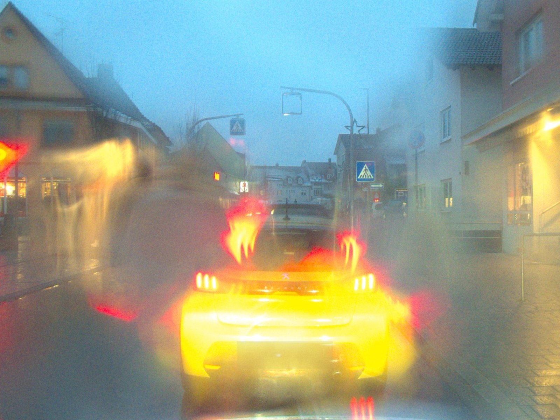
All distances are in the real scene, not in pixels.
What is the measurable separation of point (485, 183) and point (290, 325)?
728 inches

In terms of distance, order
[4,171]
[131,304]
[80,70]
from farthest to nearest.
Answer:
1. [4,171]
2. [80,70]
3. [131,304]

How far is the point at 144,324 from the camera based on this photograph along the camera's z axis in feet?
24.1

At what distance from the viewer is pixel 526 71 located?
15544 millimetres

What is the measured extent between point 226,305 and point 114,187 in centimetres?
3377

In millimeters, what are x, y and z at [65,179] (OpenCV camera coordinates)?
(-12801, -1770, 34326)

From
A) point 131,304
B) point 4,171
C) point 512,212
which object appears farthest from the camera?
point 4,171

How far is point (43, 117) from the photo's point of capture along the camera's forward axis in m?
34.4

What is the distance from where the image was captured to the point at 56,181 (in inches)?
1352

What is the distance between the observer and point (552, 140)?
13.7 meters

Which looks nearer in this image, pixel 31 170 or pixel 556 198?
pixel 556 198

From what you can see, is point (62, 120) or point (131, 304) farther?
point (62, 120)

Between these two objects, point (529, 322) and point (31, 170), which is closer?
point (529, 322)

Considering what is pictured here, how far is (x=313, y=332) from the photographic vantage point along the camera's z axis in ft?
13.7

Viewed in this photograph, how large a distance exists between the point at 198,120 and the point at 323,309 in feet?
98.9

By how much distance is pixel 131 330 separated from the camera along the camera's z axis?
7.22 m

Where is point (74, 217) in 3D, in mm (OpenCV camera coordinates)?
(-12355, 428, 34451)

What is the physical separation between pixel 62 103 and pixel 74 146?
2562 millimetres

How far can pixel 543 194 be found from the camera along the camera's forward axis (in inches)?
540

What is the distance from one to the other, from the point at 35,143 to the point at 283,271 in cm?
3362

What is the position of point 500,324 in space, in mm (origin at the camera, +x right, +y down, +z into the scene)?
(2790, 1386, 7054)

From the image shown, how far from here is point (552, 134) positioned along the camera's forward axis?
13458mm

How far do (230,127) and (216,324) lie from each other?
2470 centimetres
